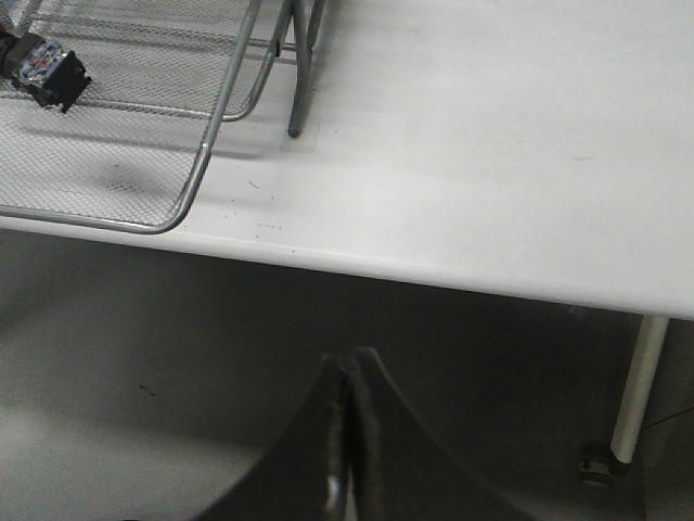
Q1. What's the depth to the point at 162,491? Measure in centimetres. Digits only.
A1. 102.3

Q2. What's the depth to the table leg at 638,391? Measure in centimetres. Digits only.
A2. 80.9

Q3. What's the depth to the point at 607,225? Measure in centimetres. Digits only.
A3. 41.7

